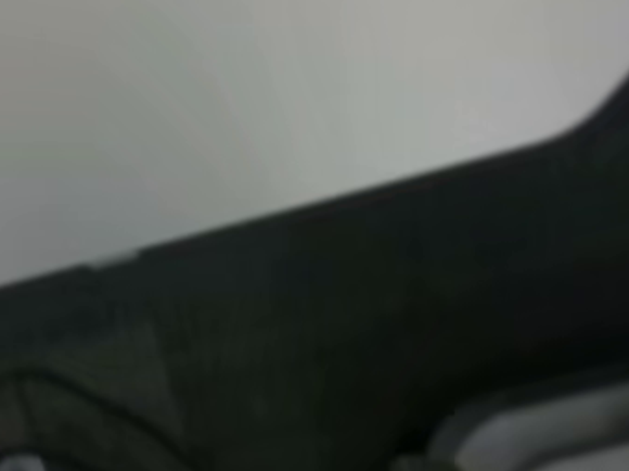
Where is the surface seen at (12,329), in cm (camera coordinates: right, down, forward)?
(-38.8, 12.0, 143.5)

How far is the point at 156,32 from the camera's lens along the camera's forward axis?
1.414 feet

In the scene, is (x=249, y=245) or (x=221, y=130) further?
(x=249, y=245)

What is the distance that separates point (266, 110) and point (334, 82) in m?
0.028

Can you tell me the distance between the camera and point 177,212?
43.2cm

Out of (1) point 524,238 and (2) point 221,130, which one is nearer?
(2) point 221,130

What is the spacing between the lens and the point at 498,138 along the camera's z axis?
0.438 metres

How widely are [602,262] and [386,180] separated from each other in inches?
42.86

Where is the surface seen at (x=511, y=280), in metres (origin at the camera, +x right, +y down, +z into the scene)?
(0.249, 0.058, 1.466)

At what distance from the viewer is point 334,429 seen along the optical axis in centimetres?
145.9

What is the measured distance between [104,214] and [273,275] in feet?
3.357

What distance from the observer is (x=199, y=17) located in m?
0.432

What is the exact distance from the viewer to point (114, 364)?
4.736 feet

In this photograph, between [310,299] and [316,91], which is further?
[310,299]

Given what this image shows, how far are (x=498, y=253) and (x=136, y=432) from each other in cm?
51.7

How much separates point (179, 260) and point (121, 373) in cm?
16.5

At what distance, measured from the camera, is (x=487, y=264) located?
4.803ft

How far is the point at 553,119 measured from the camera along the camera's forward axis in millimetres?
439

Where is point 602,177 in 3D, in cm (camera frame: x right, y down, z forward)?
(35.9, -7.3, 147.0)

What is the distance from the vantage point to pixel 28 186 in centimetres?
42.9

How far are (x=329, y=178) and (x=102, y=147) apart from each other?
87 mm
